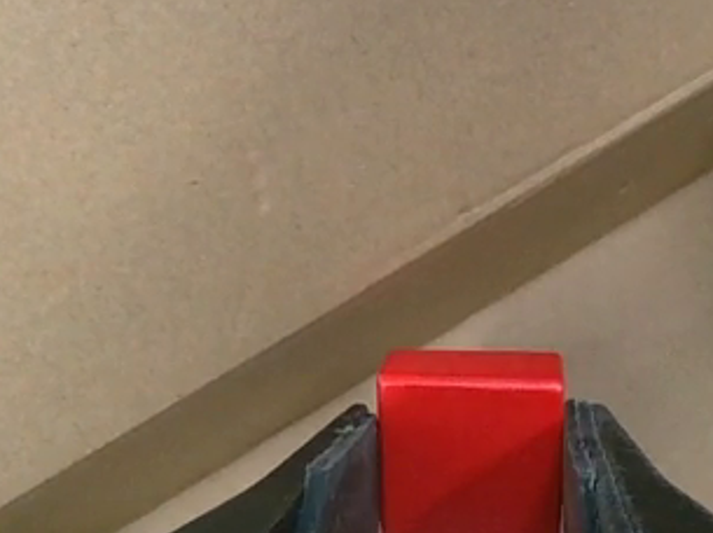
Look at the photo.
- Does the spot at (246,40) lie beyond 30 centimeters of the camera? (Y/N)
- N
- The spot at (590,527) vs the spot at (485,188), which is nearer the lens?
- the spot at (590,527)
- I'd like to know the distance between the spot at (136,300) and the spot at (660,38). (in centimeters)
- approx. 8.8 centimeters
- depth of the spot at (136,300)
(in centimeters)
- approx. 14.0 centimeters
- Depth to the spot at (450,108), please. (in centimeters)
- approx. 13.6 centimeters
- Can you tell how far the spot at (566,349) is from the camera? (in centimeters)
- approx. 19.0 centimeters
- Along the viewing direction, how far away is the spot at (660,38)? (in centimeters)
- approx. 13.7 centimeters
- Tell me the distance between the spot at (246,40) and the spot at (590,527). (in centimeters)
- approx. 7.8 centimeters
